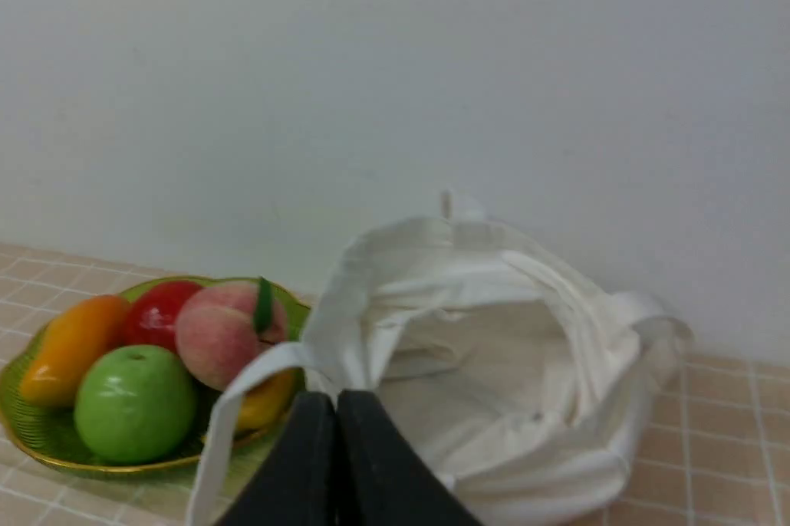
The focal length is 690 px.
the fruit at column 136, row 394 width across = 0.081 m
the plate at column 38, row 427 camera distance = 0.522 m
